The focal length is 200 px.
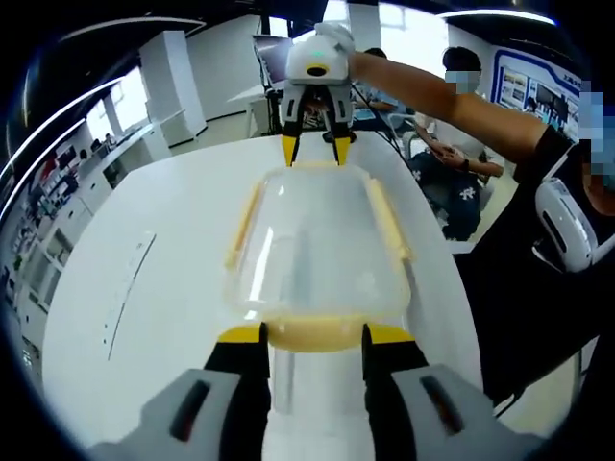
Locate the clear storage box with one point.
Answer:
(317, 245)

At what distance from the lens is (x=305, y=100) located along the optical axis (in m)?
0.250

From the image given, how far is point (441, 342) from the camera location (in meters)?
0.182

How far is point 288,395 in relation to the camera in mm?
163

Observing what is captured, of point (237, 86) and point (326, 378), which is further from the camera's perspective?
point (237, 86)

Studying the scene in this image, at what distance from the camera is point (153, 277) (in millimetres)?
277

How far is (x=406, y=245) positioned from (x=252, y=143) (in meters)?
0.562

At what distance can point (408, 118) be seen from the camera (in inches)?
53.16

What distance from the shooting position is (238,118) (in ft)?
12.016

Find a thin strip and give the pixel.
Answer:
[125, 293]

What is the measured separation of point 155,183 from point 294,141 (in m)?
0.587

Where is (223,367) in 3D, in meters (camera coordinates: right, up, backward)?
(-0.036, -0.055, -0.062)

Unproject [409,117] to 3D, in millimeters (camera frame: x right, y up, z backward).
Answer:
(785, 905, -1322)

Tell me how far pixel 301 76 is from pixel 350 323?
10.77 inches

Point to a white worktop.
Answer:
[144,317]

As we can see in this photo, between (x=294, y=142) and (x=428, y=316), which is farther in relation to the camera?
(x=294, y=142)

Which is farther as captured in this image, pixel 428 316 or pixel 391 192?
pixel 391 192

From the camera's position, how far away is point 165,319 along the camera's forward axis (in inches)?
8.82

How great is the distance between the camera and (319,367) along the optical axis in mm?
186

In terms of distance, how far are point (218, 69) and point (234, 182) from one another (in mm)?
4675
